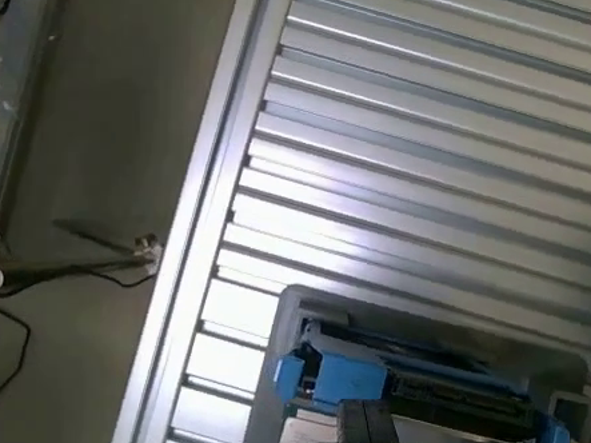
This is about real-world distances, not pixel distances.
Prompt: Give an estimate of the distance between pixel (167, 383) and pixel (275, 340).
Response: 8.3cm

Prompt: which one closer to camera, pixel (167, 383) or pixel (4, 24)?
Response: pixel (167, 383)

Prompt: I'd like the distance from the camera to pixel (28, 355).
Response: 122.9cm

